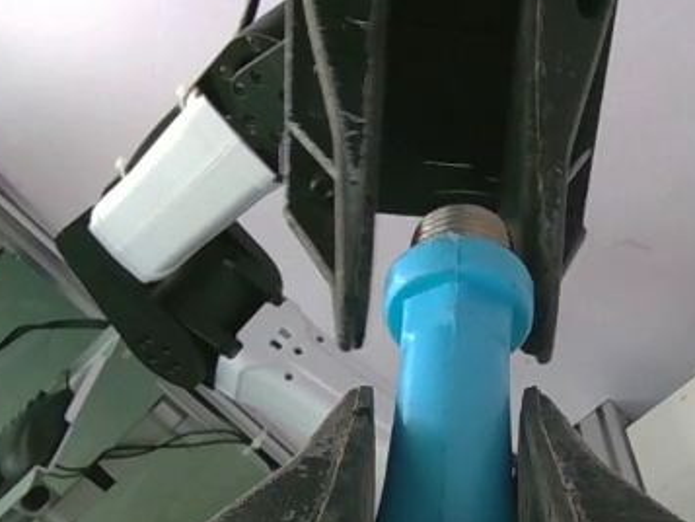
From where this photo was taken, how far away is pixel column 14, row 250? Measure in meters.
Approx. 0.87 meters
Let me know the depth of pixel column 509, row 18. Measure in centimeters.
Approx. 21 centimeters
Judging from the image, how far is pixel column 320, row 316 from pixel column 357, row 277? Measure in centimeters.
Approx. 68 centimeters
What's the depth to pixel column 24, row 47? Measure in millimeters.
Approx. 819 millimeters
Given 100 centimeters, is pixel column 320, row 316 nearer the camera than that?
Yes
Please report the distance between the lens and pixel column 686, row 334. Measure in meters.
Approx. 0.80 meters
